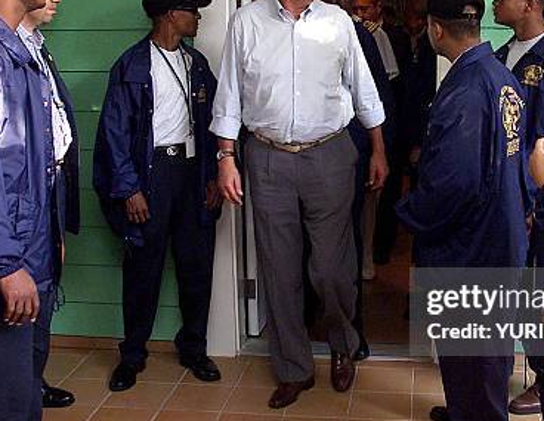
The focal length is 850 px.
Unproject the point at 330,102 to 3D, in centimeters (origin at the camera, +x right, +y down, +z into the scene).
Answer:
(23, -43, 334)

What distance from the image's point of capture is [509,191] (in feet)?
8.71

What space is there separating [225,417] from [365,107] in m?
1.36

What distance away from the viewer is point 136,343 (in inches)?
145

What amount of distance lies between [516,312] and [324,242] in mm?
827

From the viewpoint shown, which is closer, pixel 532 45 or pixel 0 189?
pixel 0 189

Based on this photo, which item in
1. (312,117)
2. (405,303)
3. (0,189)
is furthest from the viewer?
(405,303)

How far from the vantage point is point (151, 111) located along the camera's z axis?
3.43 metres

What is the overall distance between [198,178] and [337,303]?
0.79 m

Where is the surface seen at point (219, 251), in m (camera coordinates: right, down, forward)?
(-0.23, 0.18, 3.80)

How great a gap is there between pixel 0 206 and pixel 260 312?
2.10 meters

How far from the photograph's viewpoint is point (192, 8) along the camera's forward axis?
343 cm

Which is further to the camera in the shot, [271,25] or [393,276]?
[393,276]

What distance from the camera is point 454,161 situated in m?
2.59

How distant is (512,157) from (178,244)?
61.2 inches

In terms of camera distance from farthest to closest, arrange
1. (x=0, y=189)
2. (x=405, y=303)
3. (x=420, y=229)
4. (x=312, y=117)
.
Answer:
(x=405, y=303) > (x=312, y=117) > (x=420, y=229) > (x=0, y=189)

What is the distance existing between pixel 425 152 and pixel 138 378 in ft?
5.62

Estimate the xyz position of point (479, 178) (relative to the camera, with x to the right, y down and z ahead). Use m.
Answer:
(0.65, -0.10, 2.61)

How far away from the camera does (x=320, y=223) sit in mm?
3381

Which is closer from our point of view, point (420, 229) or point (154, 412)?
point (420, 229)

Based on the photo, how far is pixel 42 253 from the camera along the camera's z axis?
2.42 meters

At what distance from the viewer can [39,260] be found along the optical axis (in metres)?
2.41

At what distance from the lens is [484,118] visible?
102 inches
